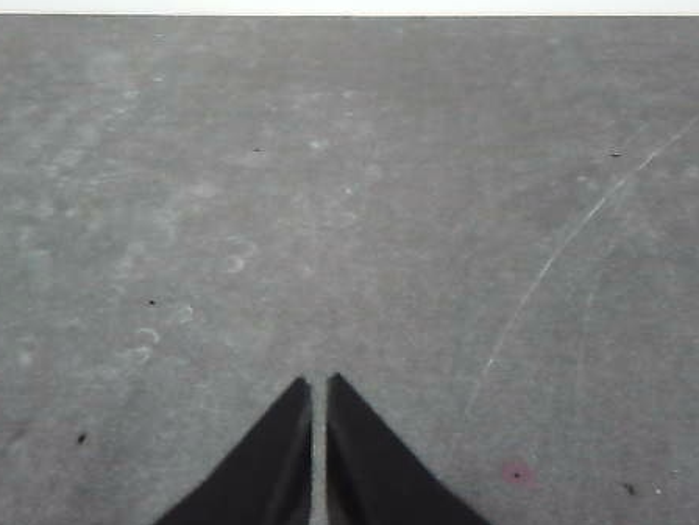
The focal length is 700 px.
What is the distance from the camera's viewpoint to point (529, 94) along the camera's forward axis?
1.724 ft

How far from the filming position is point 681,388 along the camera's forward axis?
28.9cm

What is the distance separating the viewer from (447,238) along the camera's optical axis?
0.372 meters

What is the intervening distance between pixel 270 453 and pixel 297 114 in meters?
0.425

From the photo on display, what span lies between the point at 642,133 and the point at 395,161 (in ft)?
0.556

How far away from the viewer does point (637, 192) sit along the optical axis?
412mm

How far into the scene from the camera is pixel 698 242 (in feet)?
1.220

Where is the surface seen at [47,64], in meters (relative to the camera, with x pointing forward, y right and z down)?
(0.573, -0.253, -0.165)

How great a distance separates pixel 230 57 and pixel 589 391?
42.6 cm

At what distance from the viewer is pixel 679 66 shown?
0.569 metres

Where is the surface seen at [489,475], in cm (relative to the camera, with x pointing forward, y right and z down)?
(25.4, 4.9, 7.5)

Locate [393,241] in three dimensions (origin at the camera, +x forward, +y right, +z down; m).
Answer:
(0.370, 0.023, -0.011)

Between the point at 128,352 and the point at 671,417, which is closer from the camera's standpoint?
the point at 671,417

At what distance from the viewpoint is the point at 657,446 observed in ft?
0.875

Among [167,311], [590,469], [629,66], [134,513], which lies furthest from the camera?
[629,66]

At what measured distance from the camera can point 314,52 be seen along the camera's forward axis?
59.8 centimetres

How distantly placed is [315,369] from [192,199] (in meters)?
0.157

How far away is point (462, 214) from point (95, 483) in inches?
9.19

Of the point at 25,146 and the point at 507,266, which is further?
the point at 25,146

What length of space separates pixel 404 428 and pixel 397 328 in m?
0.055

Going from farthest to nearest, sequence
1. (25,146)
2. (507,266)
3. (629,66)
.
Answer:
(629,66) → (25,146) → (507,266)

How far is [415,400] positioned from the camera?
0.281 m
